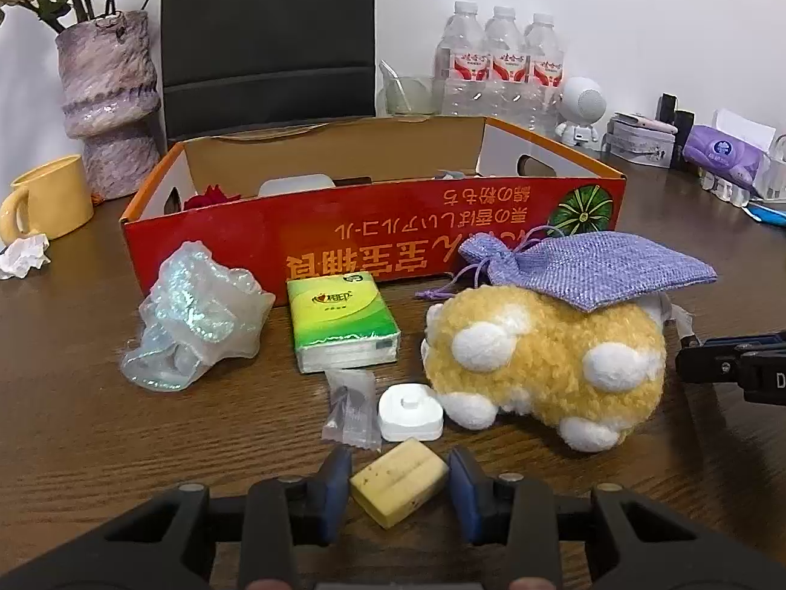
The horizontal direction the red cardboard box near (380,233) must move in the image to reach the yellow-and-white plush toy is right.
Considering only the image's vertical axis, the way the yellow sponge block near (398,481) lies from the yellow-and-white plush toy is down.
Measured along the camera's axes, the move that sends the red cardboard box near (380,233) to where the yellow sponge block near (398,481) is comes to 1.1 centimetres to the right, 11.3 centimetres down and 10.0 centimetres back.
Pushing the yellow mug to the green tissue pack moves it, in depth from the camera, closer
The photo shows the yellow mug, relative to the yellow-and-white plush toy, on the left.
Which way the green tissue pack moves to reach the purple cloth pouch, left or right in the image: right.
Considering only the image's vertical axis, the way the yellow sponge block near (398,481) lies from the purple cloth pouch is down.
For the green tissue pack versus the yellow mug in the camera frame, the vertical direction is down.
